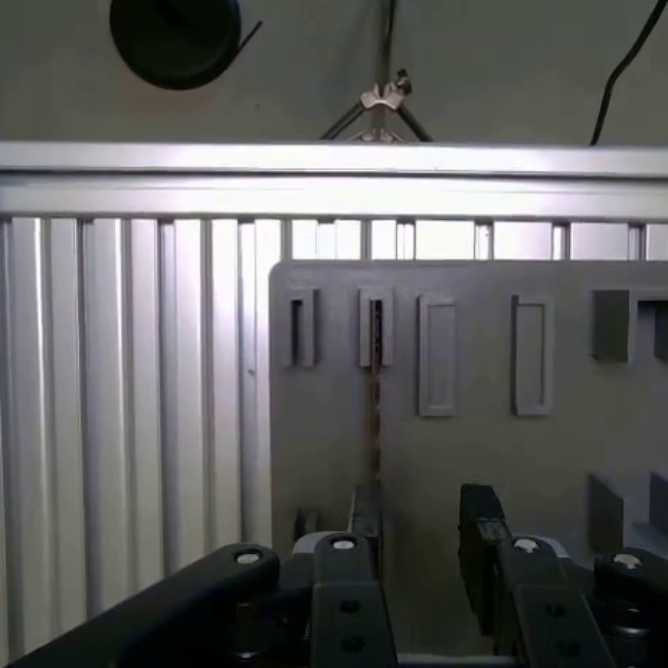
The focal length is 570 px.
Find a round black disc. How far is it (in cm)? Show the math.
Pixel: (174, 25)
Endpoints: (113, 33), (239, 33)
Span in pixels = 239 - 113 = 126 px
True span ≈ 22.6 cm
Depth = focal length × true span / span in pixels = 570 × 22.6 / 126 = 102.2 cm
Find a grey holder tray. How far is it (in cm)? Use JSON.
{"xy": [533, 373], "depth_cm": 27.5}
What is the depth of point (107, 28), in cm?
105.3
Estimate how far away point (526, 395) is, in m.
0.276
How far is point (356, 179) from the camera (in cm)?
28.4
